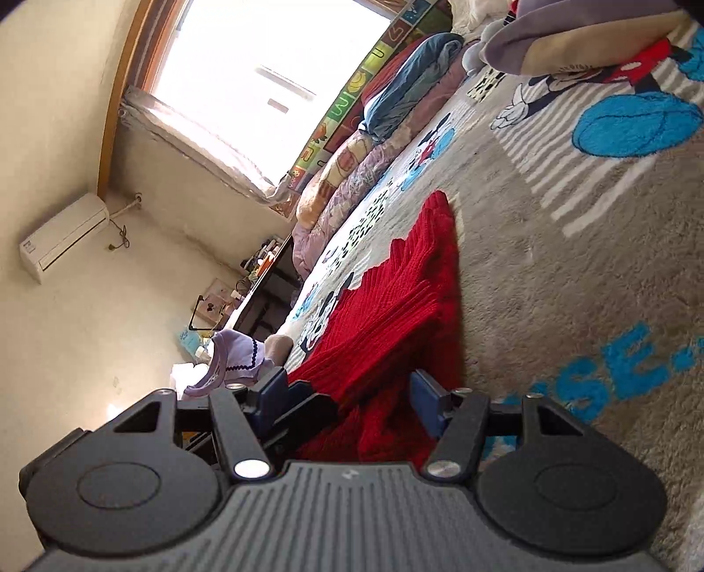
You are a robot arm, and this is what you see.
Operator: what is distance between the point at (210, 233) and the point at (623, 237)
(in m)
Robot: 2.649 metres
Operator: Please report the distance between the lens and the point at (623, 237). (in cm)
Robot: 12.0 centimetres
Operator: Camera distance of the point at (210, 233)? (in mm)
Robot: 2414 millimetres
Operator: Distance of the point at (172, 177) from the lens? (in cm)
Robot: 213.0 centimetres
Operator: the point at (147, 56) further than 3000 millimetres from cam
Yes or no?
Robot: no
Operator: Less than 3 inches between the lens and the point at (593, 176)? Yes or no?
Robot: no
